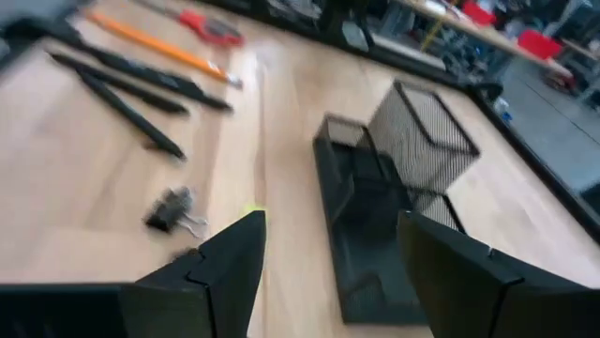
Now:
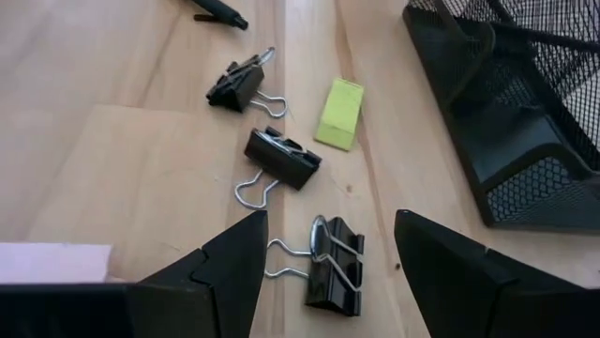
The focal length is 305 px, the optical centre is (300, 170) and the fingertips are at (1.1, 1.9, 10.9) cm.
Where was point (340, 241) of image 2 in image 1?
out of view
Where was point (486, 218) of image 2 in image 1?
[345, 316]
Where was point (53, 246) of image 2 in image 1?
out of view
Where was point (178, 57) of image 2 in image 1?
[126, 182]
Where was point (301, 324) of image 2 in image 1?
out of view
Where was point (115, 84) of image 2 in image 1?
[71, 206]
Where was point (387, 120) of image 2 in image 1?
[285, 238]
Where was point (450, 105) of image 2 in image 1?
[332, 226]
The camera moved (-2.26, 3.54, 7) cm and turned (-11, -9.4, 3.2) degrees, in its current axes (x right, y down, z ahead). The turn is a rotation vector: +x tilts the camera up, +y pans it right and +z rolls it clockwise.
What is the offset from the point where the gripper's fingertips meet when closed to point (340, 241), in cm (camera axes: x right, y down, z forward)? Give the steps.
Match in image 1: out of view, so can't triangulate
Estimated depth ≈ 12.3 cm
Right of the camera = (x - centre x) · depth / focal length = (340 - 300) · 12.3 / 305 = 1.6 cm
Down from the camera = (y - centre y) · depth / focal length = (241 - 170) · 12.3 / 305 = 2.9 cm
Offset = (right, down, depth) - fingertips = (1.6, 2.9, 12.3) - (1.1, 1.9, 10.9) = (0.5, 1.0, 1.4) cm
If I closed now, would that point be between the fingertips? maybe
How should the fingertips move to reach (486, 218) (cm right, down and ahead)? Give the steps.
Match in image 1: (345, 316)
Lens distortion: small
With the camera's turn undone = (345, 316) rotated by (11, 9.4, -3.2) degrees = (399, 249)
Shift in x = 399 - 486 = -87 px
Pixels from centre = 399 - 300 = 99 px
Depth = (focal length · move right - pixels from centre · move ahead) / shift = (305 · (-2.26) - 99 · 7) / (-87) = (-689.3 - 693) / (-87) = -1382.3 / (-87) = 15.9 cm
Right of the camera = (x - centre x) · depth / focal length = (486 - 300) · 15.9 / 305 = 9.7 cm
Down from the camera = (y - centre y) · depth / focal length = (218 - 170) · 15.9 / 305 = 2.5 cm
Offset = (right, down, depth) - fingertips = (9.7, 2.5, 15.9) - (1.1, 1.9, 10.9) = (8.6, 0.6, 5.0) cm
If I closed now, would that point be between the fingertips? no
